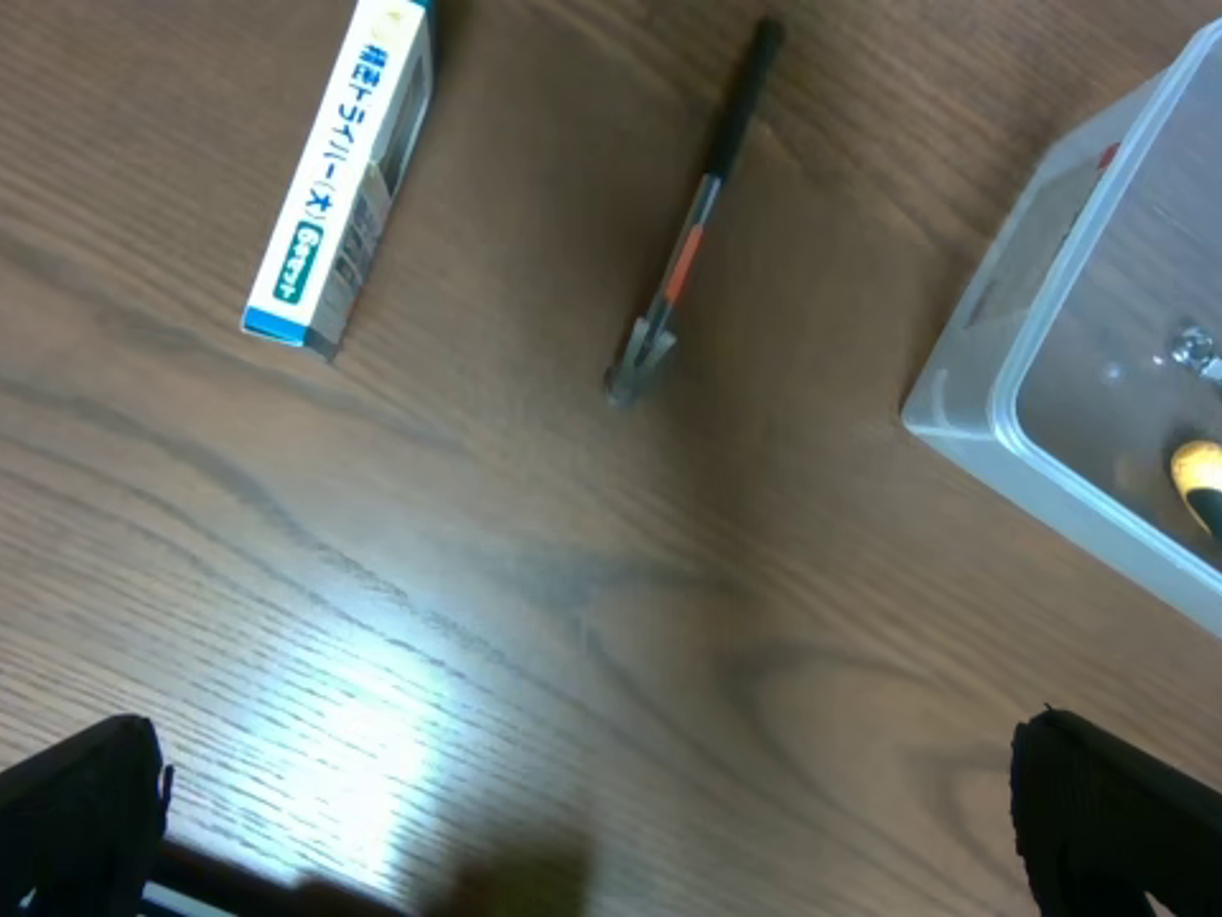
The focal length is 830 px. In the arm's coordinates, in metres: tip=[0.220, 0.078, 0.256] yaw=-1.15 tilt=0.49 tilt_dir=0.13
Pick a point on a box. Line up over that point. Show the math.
Box: at (380, 87)
Going straight down, the gripper lands at: (511, 544)
Gap right in the image ≈ -0.049 m
Gap up in the image ≈ 0.161 m
Image right, in the arm's axes = (cos(yaw), sin(yaw)) = (cos(-1.15), sin(-1.15)) = (0.408, -0.913)
Image up, in the arm's axes = (-sin(yaw), cos(yaw)) = (0.913, 0.408)
Move = gap right × image right + gap up × image up = -0.049 × (0.408, -0.913) + 0.161 × (0.913, 0.408) = (0.127, 0.110) m
Target = tip + move = (0.220, 0.078) + (0.127, 0.110) = (0.347, 0.188) m
Distance to move = √(0.127² + 0.110²) = 0.168 m
Lined up already (within 0.02 m)? 0.168 ≥ 0.02, so no
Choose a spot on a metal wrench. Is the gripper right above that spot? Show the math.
Metal wrench: at (1195, 352)
Going straight down, the gripper lands at: (511, 544)
Gap right in the image ≈ 0.333 m
Gap up in the image ≈ 0.094 m
Image right, in the arm's axes = (cos(yaw), sin(yaw)) = (cos(-1.15), sin(-1.15)) = (0.408, -0.913)
Image up, in the arm's axes = (-sin(yaw), cos(yaw)) = (0.913, 0.408)
Move = gap right × image right + gap up × image up = 0.333 × (0.408, -0.913) + 0.094 × (0.913, 0.408) = (0.222, -0.266) m
Target = tip + move = (0.220, 0.078) + (0.222, -0.266) = (0.442, -0.188) m
Distance to move = √(0.222² + (-0.266)²) = 0.346 m
Lined up (within 0.02 m)? 0.346 ≥ 0.02, so no
